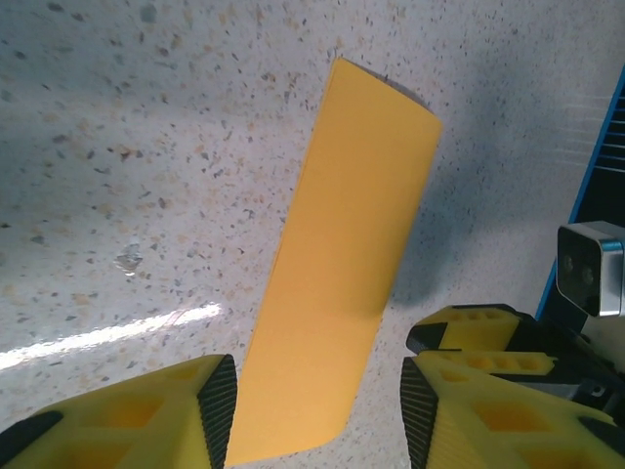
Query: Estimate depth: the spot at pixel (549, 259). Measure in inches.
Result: 22.3 in.
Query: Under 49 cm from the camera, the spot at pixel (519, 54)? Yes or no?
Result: Yes.
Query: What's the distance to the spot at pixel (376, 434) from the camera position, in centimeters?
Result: 30.8 cm.
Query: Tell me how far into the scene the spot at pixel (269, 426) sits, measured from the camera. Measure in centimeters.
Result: 20.2 cm.
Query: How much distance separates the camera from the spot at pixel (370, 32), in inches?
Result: 6.5 in.
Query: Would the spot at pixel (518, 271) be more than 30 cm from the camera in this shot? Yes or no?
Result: Yes.
